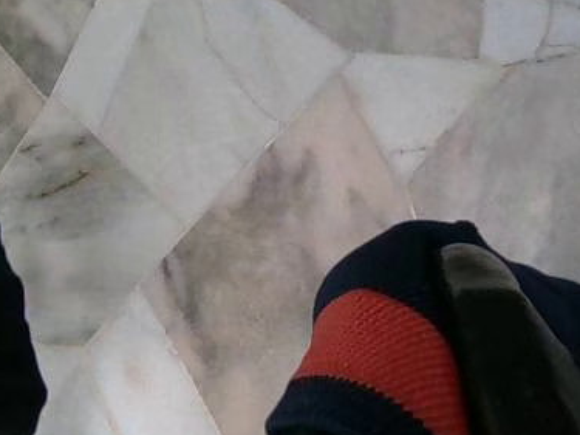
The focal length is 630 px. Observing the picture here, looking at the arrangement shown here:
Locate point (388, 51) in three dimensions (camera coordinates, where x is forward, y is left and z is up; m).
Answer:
(0.807, -0.127, 0.210)

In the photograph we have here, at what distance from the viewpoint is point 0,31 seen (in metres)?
1.095

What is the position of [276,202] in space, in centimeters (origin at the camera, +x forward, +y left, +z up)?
(80.1, 1.6, 1.8)

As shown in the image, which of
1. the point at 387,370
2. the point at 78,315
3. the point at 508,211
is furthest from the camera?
the point at 78,315

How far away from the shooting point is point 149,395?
31.03 inches

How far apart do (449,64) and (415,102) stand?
0.208ft

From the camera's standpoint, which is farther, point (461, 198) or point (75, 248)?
point (75, 248)

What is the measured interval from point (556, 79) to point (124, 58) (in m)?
0.617

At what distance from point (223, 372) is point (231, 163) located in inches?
10.76

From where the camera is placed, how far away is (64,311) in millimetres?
880

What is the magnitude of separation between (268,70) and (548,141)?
0.381 metres

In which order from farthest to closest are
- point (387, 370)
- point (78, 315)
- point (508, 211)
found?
1. point (78, 315)
2. point (508, 211)
3. point (387, 370)

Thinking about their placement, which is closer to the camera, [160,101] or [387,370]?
[387,370]

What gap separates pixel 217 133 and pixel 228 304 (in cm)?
23.8

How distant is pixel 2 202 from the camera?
0.986m

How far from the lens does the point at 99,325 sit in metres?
0.850

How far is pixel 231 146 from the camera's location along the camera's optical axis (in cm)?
85.4

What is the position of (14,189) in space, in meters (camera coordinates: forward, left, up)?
(0.983, 0.417, 0.041)

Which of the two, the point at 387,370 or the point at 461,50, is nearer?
the point at 387,370

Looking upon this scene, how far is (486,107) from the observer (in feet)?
2.405

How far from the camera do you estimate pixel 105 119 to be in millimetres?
953

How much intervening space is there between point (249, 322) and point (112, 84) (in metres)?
0.442

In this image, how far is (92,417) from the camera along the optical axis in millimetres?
812
